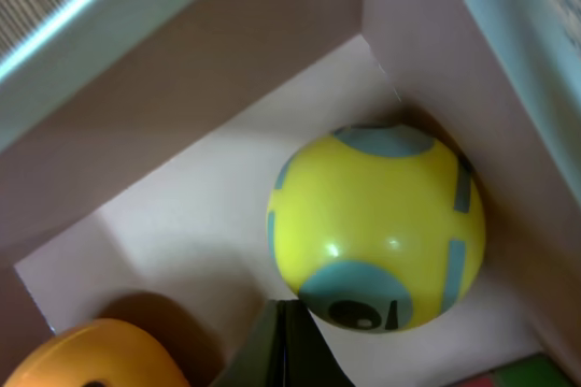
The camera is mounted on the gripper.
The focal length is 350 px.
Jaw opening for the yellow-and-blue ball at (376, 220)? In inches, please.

Probably around 2.1 in.

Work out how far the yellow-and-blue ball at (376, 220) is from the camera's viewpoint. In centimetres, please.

7.6 cm from the camera.

